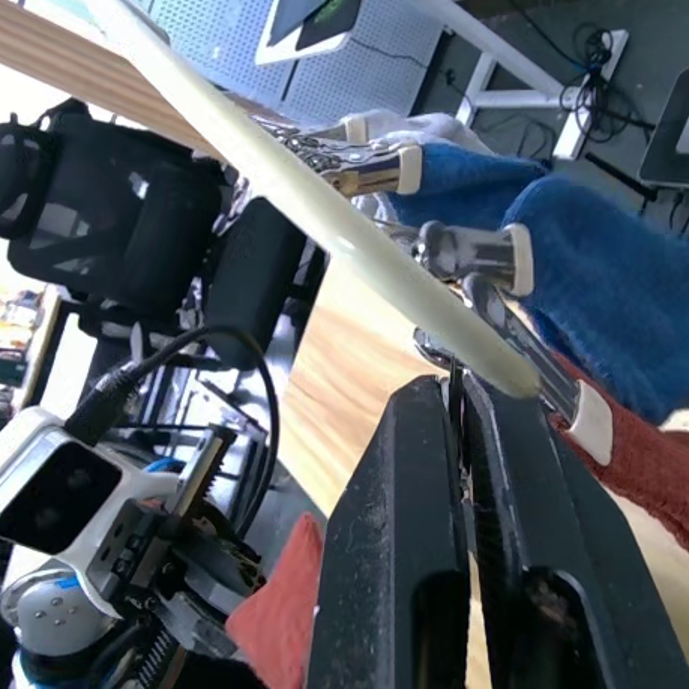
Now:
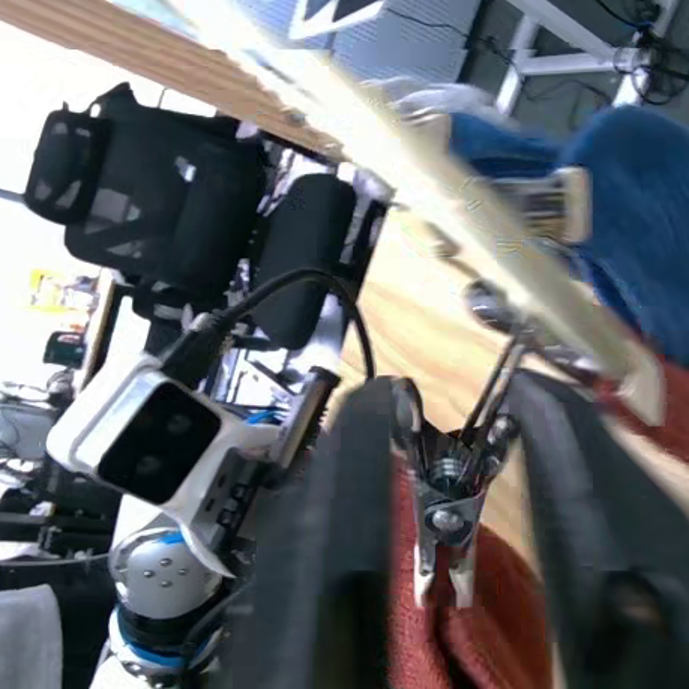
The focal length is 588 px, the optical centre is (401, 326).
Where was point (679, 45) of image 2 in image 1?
[624, 88]
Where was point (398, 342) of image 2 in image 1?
[347, 368]
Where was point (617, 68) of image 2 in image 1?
[563, 105]
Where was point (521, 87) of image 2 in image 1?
[474, 119]
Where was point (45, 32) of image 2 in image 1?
[0, 56]
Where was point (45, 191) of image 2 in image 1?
out of view
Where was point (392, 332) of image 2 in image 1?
[341, 357]
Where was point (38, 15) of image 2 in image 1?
out of view
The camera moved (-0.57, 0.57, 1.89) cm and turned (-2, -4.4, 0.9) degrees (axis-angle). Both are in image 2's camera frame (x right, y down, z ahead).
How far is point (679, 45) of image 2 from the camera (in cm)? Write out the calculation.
Same point in image 1: (624, 88)
Lens distortion: small
Without the rotation = (624, 88) rotated by (2, 4.4, -0.9) degrees = (677, 51)
Parallax in y = 51 - 45 = 6 px, too small to triangulate
Depth ≈ 111.3 cm
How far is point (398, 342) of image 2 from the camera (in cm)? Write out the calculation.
Same point in image 1: (347, 368)
Lens distortion: small
Without the rotation = (347, 368) rotated by (2, 4.4, -0.9) degrees = (393, 348)
Parallax in y = 348 - 342 = 6 px, too small to triangulate
Depth ≈ 63.6 cm
